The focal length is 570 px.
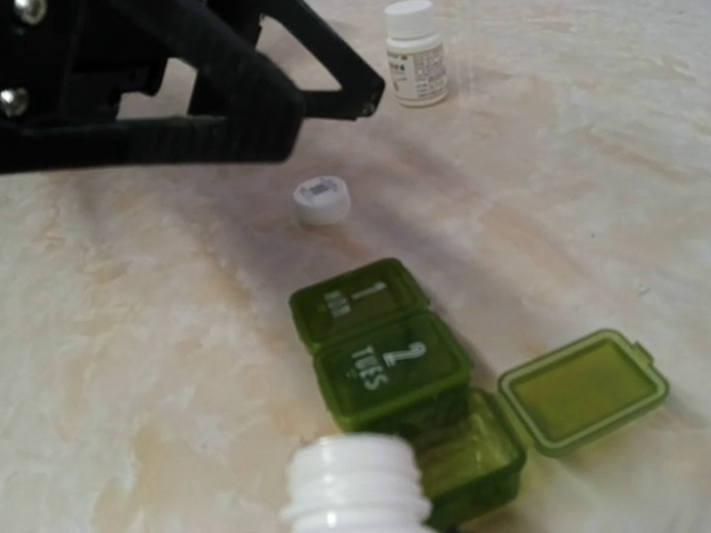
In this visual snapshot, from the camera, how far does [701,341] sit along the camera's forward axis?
6.56 inches

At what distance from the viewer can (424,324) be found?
0.164 m

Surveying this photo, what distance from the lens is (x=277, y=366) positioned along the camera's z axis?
0.195m

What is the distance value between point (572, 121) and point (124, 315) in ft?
0.808

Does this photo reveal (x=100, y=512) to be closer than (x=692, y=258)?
Yes

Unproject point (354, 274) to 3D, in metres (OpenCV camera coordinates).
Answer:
(0.002, 0.003, 0.187)

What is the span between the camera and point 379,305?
0.174m

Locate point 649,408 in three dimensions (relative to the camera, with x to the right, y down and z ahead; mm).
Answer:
(77, 36, 133)

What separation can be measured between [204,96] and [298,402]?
0.410 feet

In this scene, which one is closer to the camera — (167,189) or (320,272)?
(320,272)

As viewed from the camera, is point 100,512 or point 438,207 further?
point 438,207

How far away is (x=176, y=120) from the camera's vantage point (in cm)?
11.6

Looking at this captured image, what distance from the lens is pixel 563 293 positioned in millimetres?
196

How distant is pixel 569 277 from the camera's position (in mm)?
202

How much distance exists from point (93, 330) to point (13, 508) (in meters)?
0.084

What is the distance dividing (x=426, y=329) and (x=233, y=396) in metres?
0.071

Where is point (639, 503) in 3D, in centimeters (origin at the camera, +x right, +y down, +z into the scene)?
(7.6, 6.2, 13.2)

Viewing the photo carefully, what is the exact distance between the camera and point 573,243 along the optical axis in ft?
0.706

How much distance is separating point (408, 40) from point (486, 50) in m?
0.112

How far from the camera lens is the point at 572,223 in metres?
0.225

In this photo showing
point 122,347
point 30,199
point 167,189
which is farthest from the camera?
point 30,199

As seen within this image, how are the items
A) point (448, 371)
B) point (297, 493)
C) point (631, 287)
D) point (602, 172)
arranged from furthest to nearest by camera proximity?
point (602, 172)
point (631, 287)
point (448, 371)
point (297, 493)

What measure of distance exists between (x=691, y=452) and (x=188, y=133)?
0.154 m
